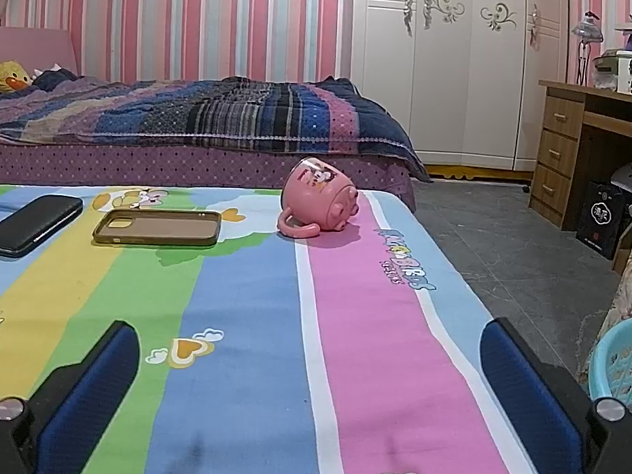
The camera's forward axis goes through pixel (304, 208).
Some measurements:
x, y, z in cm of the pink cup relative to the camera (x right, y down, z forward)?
(1.3, -0.1, 48.3)
